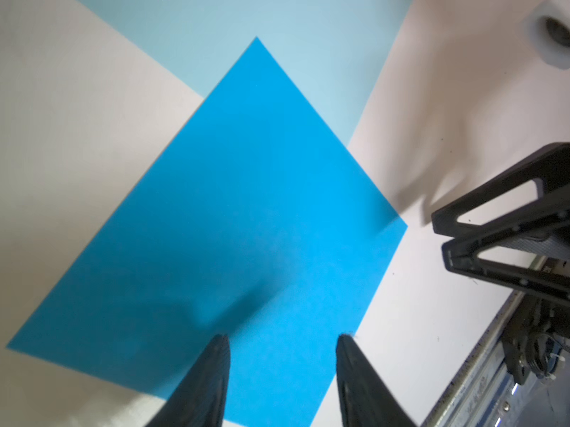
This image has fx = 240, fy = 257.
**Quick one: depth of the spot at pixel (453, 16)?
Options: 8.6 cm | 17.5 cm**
17.5 cm

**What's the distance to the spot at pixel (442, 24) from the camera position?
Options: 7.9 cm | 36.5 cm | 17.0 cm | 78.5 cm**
17.0 cm

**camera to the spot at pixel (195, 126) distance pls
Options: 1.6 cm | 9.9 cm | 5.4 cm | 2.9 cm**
9.9 cm

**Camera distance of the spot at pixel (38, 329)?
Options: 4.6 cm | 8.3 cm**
8.3 cm

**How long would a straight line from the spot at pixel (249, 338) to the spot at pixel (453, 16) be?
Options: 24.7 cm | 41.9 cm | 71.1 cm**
24.7 cm

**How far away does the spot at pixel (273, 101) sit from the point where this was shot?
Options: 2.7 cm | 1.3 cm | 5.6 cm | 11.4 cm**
11.4 cm

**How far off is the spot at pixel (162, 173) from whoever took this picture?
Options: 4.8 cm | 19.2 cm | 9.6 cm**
9.6 cm

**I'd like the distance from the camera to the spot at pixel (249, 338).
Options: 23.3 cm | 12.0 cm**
12.0 cm

